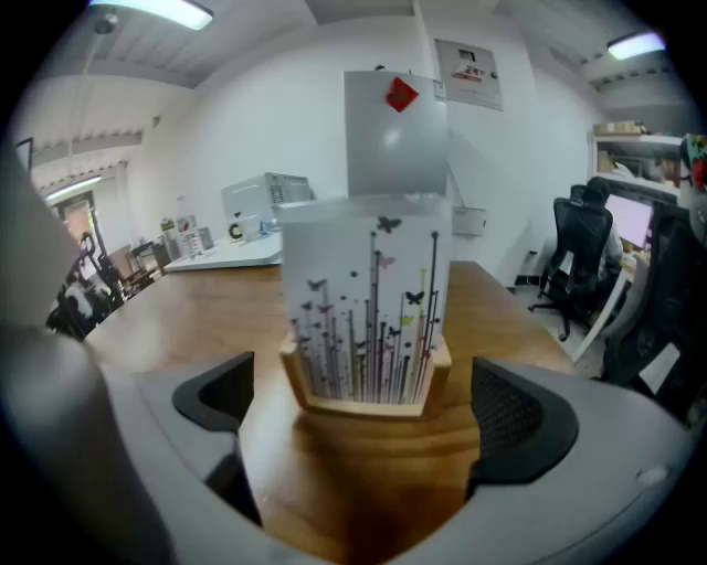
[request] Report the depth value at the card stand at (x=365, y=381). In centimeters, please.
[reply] About 10.8 centimeters from the camera.
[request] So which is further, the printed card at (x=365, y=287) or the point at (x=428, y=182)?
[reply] That would be the point at (x=428, y=182).
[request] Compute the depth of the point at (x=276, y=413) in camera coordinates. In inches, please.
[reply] 4.4 inches.
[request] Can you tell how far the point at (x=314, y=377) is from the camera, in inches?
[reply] 4.5 inches, roughly.
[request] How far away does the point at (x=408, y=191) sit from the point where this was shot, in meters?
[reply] The camera is 0.783 meters from the point at (x=408, y=191).
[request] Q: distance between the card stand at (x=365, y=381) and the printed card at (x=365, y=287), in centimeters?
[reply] About 7.0 centimeters, straight-line.
